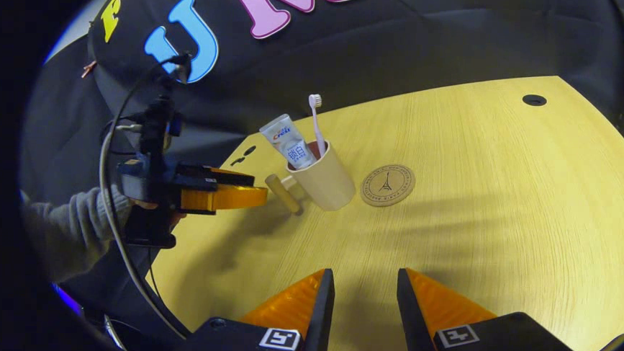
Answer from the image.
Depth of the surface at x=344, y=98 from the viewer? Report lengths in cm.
61.0 centimetres.

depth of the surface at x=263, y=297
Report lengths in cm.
30.1 centimetres.

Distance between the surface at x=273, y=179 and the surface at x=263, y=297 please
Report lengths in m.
0.204 metres.

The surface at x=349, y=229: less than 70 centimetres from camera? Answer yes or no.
Yes.

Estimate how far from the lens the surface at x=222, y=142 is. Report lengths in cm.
94.3 centimetres.

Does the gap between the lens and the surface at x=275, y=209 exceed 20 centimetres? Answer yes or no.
Yes.

